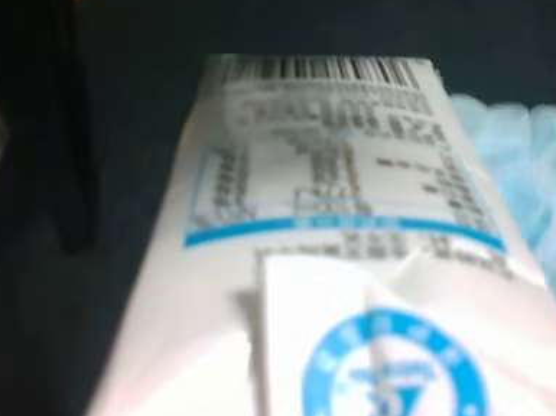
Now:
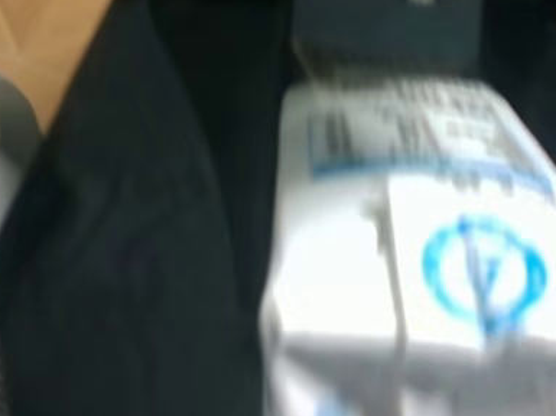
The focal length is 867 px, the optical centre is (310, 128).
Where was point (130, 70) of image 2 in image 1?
[119, 47]
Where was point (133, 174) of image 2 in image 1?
[118, 161]
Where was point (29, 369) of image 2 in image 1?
out of view
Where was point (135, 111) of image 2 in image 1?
[122, 93]
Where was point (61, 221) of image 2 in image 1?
[38, 211]
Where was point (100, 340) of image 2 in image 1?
[76, 341]
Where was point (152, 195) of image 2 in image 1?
[138, 184]
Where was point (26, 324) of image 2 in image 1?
out of view
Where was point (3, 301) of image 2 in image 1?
out of view
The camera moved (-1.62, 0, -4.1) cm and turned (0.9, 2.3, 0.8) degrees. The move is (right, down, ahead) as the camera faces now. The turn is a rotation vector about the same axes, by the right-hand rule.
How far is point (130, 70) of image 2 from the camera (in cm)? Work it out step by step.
Match in image 1: (119, 47)
Lens distortion: small
Corrected for the turn = (119, 47) rotated by (-0.9, -2.3, -0.8) degrees = (81, 63)
Disparity in x = 81 - 130 = -49 px
Pixels from centre = 81 - 310 = -229 px
Depth = (focal length * move right - pixels from centre * move ahead) / disparity = (867 * (-1.62) - (-229) * (-4.1)) / (-49) = (-1404.54 - 938.9) / (-49) = -2343.44 / (-49) = 47.8 cm
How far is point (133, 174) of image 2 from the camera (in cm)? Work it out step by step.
Match in image 1: (118, 161)
Lens distortion: small
Corrected for the turn = (118, 161) rotated by (-0.9, -2.3, -0.8) degrees = (82, 178)
Disparity in x = 82 - 133 = -51 px
Pixels from centre = 82 - 310 = -228 px
Depth = (focal length * move right - pixels from centre * move ahead) / disparity = (867 * (-1.62) - (-228) * (-4.1)) / (-51) = (-1404.54 - 934.8) / (-51) = -2339.34 / (-51) = 45.9 cm
